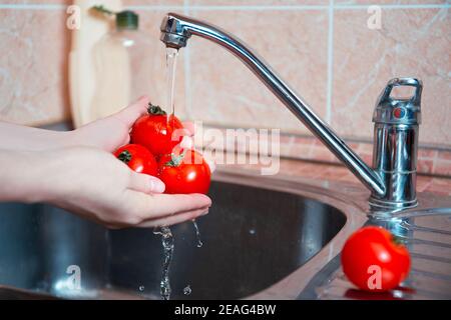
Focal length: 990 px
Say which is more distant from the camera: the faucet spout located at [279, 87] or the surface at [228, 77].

surface at [228, 77]

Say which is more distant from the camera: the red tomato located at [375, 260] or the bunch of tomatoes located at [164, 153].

bunch of tomatoes

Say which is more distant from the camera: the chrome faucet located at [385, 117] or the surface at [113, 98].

surface at [113, 98]

